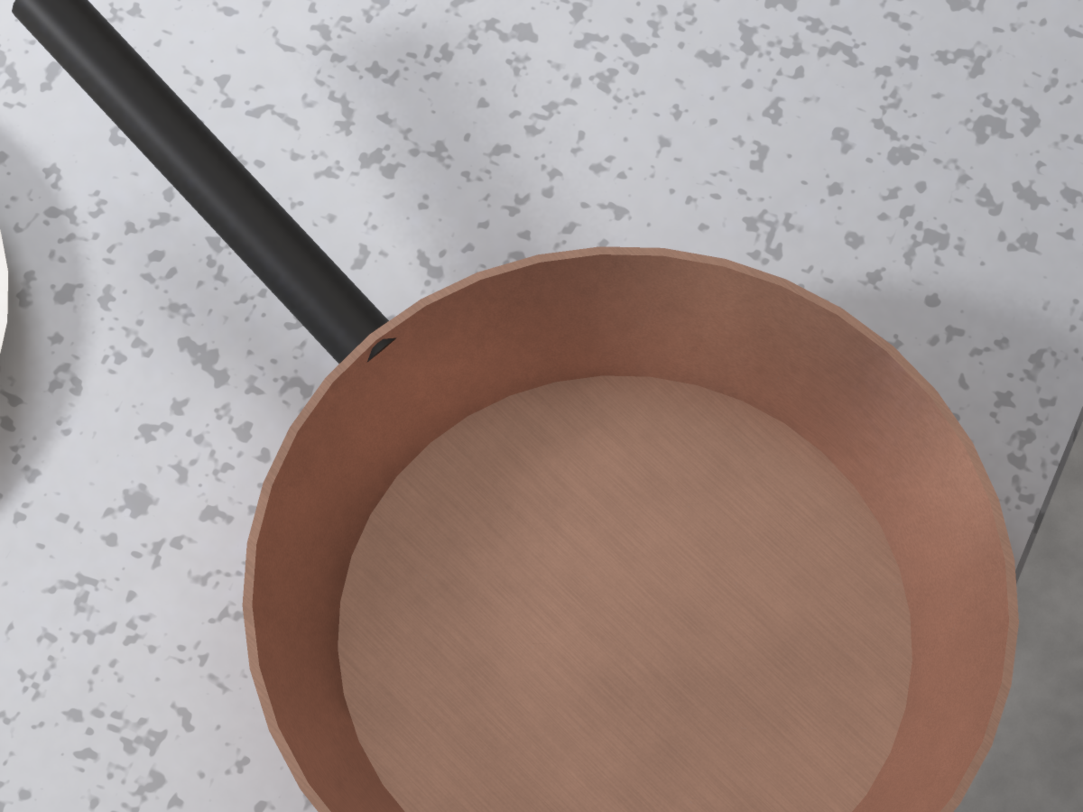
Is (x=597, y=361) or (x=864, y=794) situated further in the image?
(x=597, y=361)

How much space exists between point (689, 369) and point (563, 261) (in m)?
0.060

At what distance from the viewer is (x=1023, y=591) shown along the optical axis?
183.6 centimetres

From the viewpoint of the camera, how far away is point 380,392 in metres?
0.845

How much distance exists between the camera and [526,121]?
3.047 ft

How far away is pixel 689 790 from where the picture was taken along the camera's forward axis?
0.814 meters

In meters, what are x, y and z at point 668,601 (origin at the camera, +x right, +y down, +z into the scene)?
(0.041, 0.064, 0.843)

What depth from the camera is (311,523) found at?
83.1 centimetres

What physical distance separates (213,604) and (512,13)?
25.3cm

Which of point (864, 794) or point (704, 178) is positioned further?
point (704, 178)

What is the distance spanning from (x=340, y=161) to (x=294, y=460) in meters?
0.143

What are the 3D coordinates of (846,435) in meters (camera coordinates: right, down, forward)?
(0.101, 0.010, 0.858)

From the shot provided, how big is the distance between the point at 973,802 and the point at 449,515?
0.996 m

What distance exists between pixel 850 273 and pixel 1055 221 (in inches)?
3.02

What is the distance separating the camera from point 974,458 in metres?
0.822

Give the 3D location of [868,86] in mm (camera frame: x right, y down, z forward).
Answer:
(119, -116, 937)

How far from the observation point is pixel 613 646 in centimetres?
83.5

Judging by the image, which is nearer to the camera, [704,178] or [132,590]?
[132,590]

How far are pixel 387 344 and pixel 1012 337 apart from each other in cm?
21.9

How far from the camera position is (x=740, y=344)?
34.04 inches

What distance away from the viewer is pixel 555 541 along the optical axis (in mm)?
851
